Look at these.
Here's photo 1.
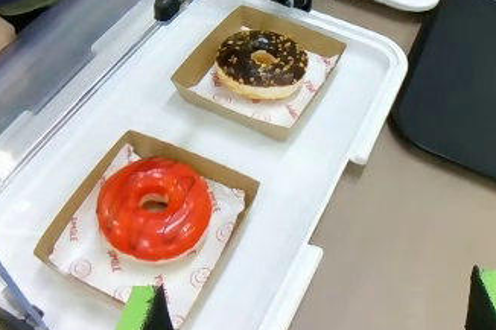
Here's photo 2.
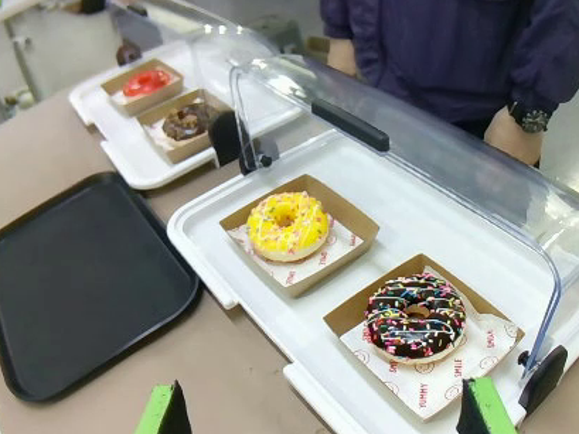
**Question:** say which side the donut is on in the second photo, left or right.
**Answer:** right

